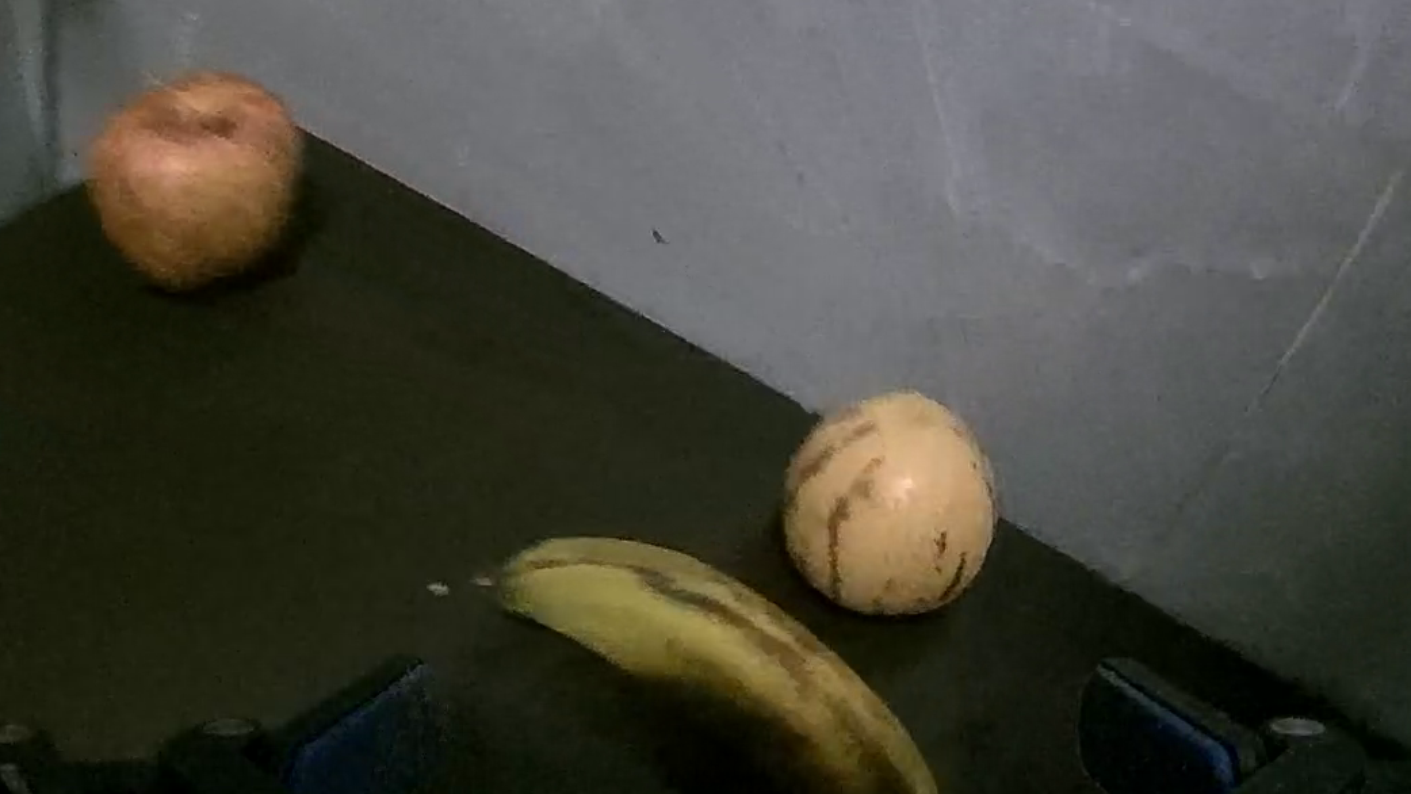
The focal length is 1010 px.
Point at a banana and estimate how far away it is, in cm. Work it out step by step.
Position in the image: (740, 679)
Edges: (711, 716), (779, 609)
Size in the image = sqrt((779 - 711)^2 + (716 - 609)^2) = 127 px
Real size: about 2.6 cm
Depth = focal length * real size / size in the image = 1010 * 2.6 / 127 = 20.7 cm
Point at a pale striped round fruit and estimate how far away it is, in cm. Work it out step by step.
Position in the image: (891, 503)
Edges: (872, 398), (903, 615)
Size in the image = sqrt((903 - 872)^2 + (615 - 398)^2) = 219 px
Real size: about 5.1 cm
Depth = focal length * real size / size in the image = 1010 * 5.1 / 219 = 23.5 cm
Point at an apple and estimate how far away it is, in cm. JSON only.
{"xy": [194, 180], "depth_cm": 23.8}
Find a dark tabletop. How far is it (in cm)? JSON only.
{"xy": [76, 516], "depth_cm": 20.6}
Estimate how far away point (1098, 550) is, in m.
0.28
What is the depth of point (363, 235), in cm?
30.8
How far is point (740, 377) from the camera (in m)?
0.30
